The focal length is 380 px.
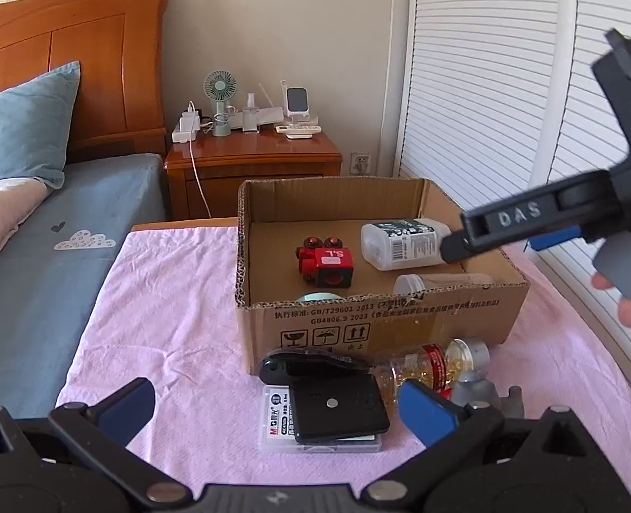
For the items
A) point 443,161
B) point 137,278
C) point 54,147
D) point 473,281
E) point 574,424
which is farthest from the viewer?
point 443,161

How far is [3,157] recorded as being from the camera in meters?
0.694

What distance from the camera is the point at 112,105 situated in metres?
0.949

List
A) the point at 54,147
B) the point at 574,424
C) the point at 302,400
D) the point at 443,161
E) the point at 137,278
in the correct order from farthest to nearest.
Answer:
the point at 443,161, the point at 54,147, the point at 137,278, the point at 302,400, the point at 574,424

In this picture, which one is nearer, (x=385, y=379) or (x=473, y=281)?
(x=385, y=379)

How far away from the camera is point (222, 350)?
12.37 inches

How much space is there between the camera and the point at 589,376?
30.0 centimetres

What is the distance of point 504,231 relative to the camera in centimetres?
16.3

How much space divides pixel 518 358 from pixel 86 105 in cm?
121.2

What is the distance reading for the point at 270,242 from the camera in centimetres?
44.6

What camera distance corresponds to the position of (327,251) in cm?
37.0

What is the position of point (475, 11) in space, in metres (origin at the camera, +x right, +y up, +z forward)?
(0.438, 0.655, 0.774)

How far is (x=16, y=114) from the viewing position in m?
0.720

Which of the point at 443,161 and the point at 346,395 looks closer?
the point at 346,395

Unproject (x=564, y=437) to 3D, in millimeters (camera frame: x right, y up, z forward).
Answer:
(66, -44, 73)

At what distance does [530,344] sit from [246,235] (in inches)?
12.47

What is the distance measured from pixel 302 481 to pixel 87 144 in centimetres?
113.7

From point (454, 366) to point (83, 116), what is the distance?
46.17 inches

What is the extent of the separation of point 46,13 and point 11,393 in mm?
1181

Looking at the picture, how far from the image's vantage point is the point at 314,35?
1.157m

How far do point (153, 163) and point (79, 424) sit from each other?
1008mm

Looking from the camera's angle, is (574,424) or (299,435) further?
(299,435)

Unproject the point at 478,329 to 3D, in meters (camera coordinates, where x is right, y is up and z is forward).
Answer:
(0.147, -0.062, 0.308)
